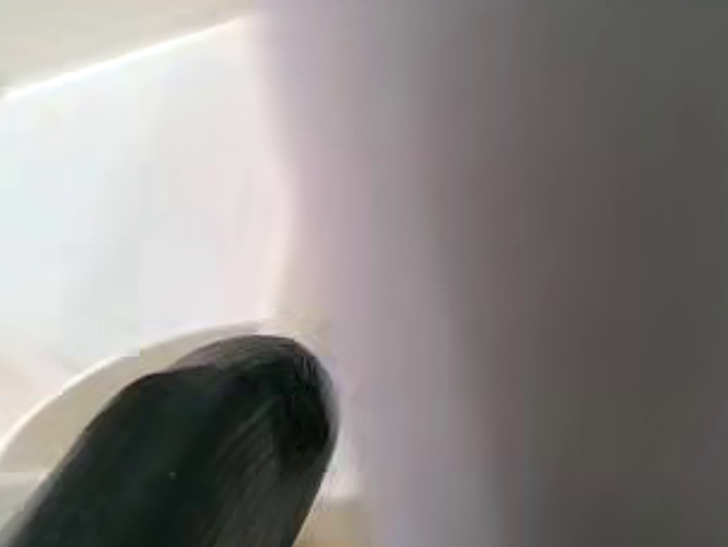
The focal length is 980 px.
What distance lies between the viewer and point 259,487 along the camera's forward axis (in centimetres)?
8.0

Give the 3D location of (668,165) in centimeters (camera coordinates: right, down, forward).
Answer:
(1.7, -0.6, 5.3)

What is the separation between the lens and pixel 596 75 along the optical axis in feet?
0.175

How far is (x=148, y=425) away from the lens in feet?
0.253

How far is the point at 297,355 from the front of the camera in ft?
0.315

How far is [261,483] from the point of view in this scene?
0.264ft

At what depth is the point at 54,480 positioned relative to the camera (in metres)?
0.078

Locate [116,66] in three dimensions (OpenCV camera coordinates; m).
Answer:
(-0.079, -0.068, 0.333)

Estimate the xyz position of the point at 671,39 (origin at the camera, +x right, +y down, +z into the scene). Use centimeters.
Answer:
(1.6, -1.3, 5.0)

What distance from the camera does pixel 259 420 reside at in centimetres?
8.3

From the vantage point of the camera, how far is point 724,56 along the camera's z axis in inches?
1.98

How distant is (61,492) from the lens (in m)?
0.074
